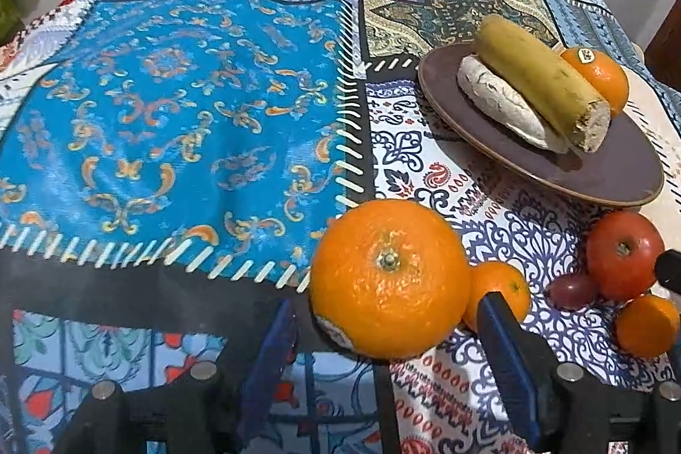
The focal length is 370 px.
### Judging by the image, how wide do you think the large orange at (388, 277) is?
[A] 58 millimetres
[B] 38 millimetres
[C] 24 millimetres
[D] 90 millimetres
[A] 58 millimetres

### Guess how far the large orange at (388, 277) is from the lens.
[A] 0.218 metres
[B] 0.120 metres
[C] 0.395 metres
[B] 0.120 metres

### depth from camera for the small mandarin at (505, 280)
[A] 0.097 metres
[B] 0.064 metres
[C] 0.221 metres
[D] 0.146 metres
[D] 0.146 metres

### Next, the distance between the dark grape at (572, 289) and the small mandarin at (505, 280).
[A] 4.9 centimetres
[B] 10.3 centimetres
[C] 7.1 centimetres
[A] 4.9 centimetres

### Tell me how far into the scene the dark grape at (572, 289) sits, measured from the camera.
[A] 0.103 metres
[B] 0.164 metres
[B] 0.164 metres

